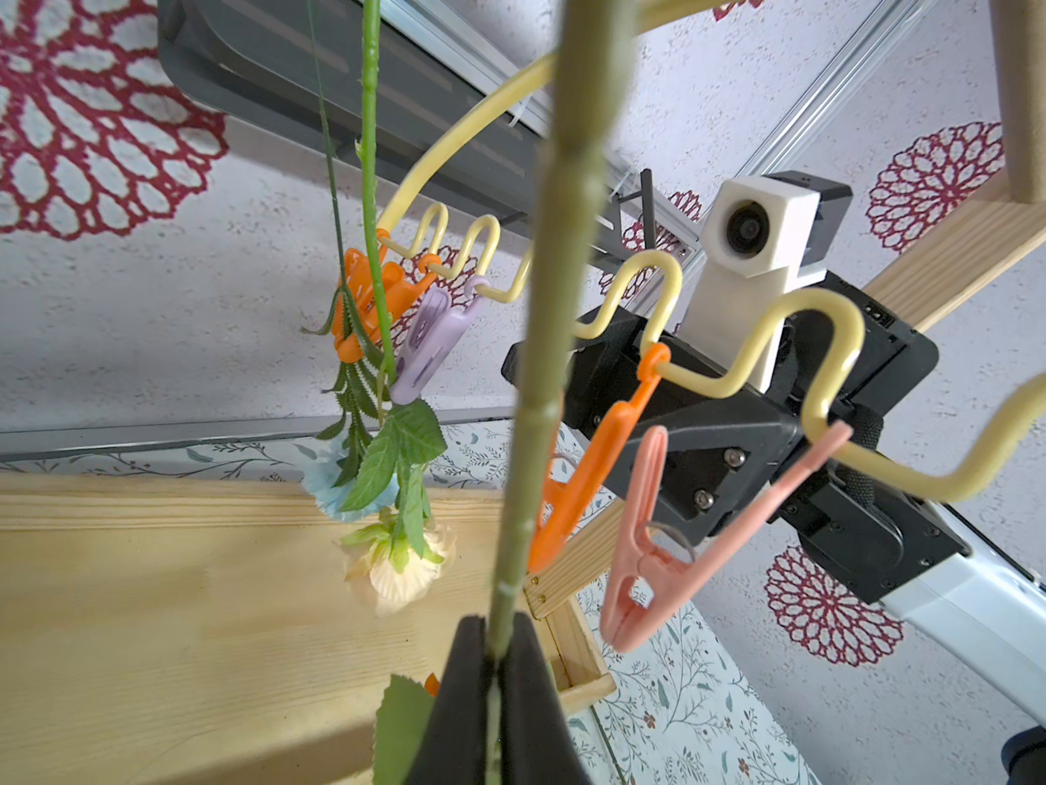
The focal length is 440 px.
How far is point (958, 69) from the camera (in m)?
0.58
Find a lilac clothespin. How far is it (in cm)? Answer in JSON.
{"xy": [441, 322], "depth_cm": 20.6}
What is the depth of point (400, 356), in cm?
21.9
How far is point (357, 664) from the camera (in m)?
0.39
